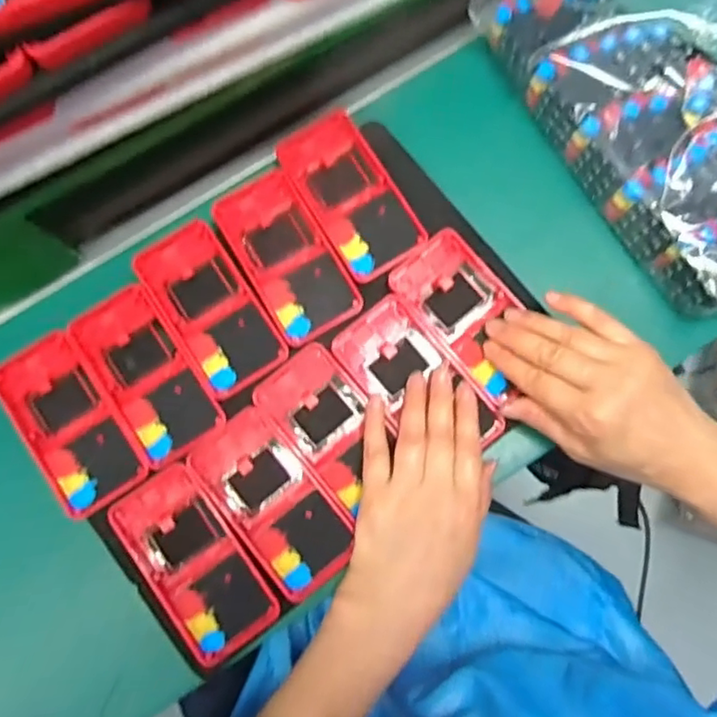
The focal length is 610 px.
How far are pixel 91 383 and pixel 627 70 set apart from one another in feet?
1.482

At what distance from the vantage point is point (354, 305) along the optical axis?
438 mm

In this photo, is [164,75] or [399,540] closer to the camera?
[164,75]

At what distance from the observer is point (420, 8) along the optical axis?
19.24 inches

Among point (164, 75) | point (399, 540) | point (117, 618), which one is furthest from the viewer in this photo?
point (117, 618)

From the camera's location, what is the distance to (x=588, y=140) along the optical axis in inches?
17.15

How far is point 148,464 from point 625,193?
38.3cm

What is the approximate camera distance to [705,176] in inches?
16.74

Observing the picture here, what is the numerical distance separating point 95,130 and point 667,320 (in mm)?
402

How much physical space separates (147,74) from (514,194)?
0.303 metres

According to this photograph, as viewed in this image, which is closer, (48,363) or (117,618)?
(48,363)

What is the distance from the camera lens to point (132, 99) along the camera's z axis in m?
0.324

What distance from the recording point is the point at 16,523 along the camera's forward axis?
599mm

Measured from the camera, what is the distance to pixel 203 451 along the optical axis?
16.56 inches

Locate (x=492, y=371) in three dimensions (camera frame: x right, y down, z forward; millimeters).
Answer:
(94, 9, 431)

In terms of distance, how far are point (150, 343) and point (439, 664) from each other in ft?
1.018

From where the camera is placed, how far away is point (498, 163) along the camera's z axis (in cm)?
50.4

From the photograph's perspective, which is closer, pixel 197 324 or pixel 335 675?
pixel 335 675

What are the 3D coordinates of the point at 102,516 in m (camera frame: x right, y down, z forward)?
(-0.177, 0.109, 0.423)

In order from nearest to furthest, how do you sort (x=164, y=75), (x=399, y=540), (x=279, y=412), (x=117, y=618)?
(x=164, y=75) < (x=399, y=540) < (x=279, y=412) < (x=117, y=618)

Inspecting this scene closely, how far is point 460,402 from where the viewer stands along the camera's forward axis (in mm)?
419

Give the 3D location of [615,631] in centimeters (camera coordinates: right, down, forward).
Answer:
(20.6, 21.9, 49.2)

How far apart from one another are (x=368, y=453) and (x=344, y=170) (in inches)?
8.40
